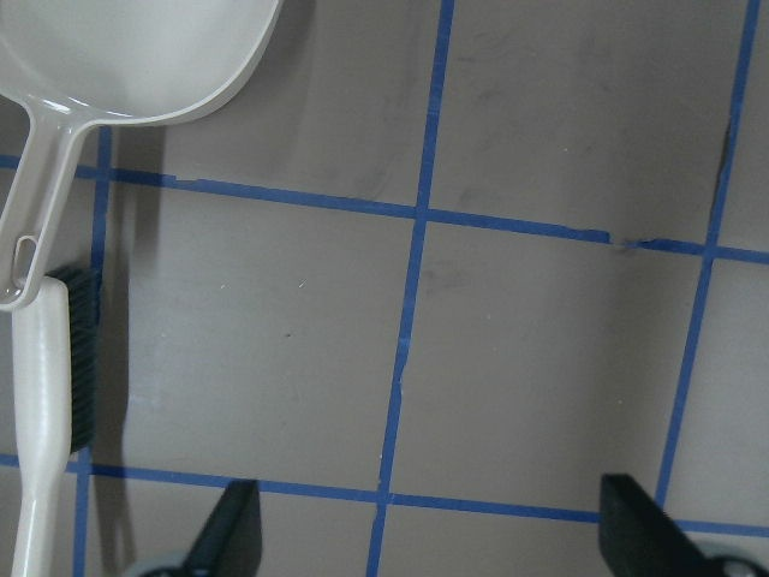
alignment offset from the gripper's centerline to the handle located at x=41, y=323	25.3 centimetres left; 1.3 centimetres up
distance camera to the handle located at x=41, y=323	38.4 centimetres
